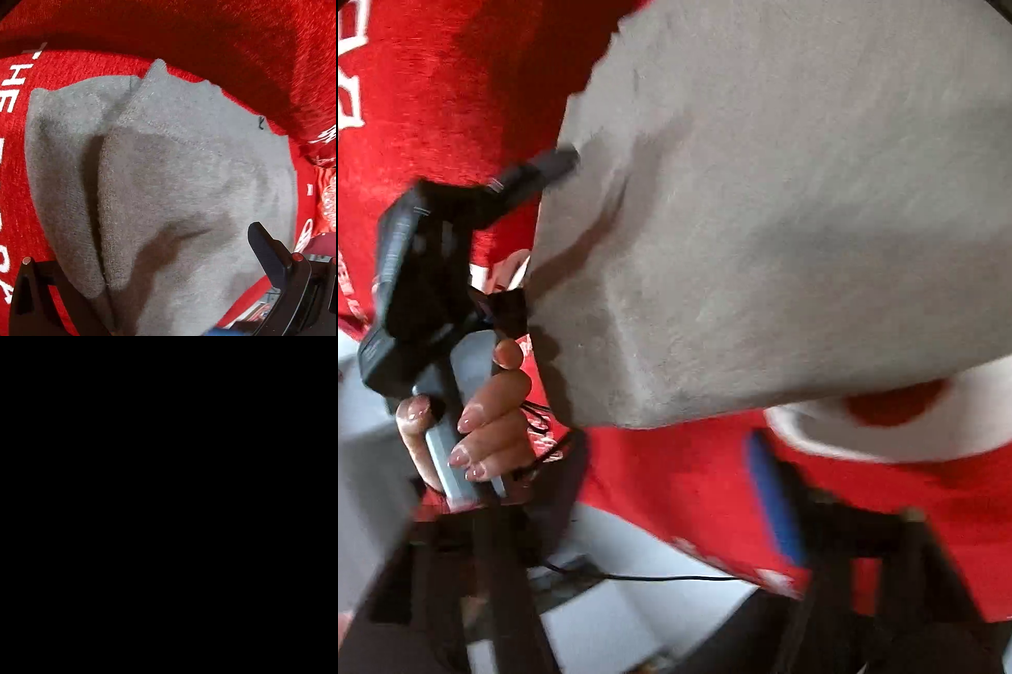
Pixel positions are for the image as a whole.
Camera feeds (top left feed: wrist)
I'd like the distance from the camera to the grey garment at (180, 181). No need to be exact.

16 cm.

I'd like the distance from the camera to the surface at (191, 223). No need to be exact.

16 cm.

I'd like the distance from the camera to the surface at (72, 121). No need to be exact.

12 cm.

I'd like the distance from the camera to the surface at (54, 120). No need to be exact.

11 cm.

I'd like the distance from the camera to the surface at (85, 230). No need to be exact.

11 cm.

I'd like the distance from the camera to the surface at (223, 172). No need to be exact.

19 cm.

